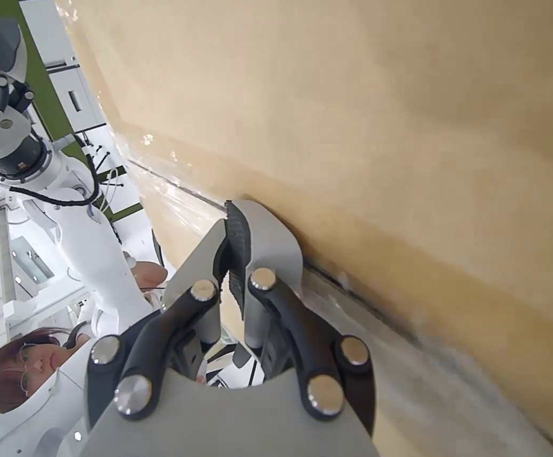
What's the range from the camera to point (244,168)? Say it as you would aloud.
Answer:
eleven centimetres
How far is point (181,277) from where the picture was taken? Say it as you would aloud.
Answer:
nine centimetres
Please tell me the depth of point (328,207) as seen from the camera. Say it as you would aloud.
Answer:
eight centimetres
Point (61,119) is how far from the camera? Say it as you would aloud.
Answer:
forty-nine centimetres
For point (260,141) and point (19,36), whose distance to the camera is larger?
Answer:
point (19,36)
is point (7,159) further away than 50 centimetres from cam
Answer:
no
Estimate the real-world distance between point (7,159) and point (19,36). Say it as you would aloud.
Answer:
thirteen centimetres
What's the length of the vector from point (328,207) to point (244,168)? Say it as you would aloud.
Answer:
four centimetres
